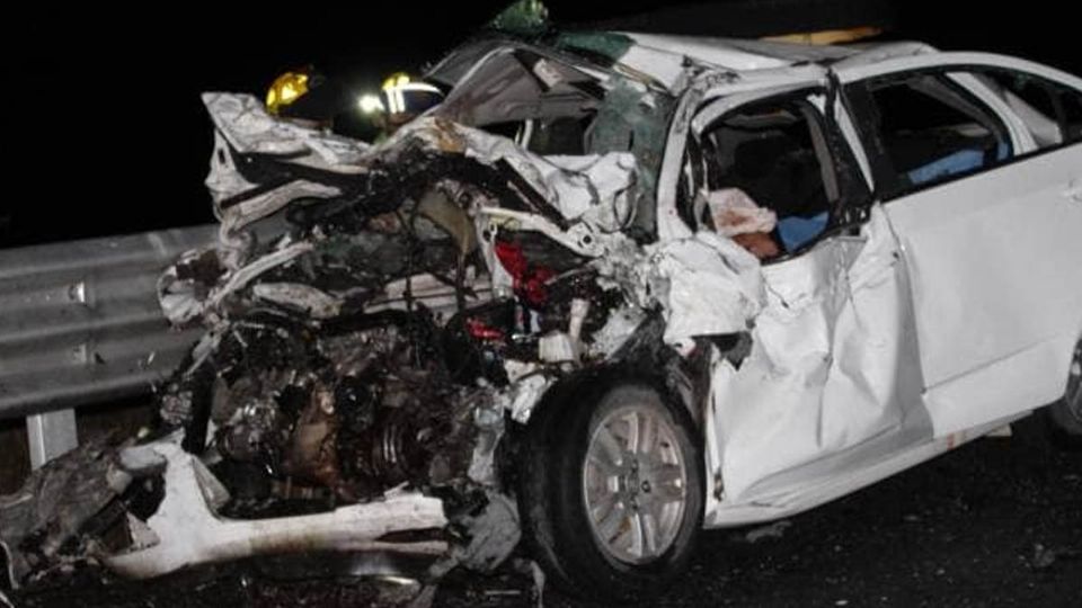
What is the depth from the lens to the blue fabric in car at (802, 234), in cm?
679.1
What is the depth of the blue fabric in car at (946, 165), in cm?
721.5
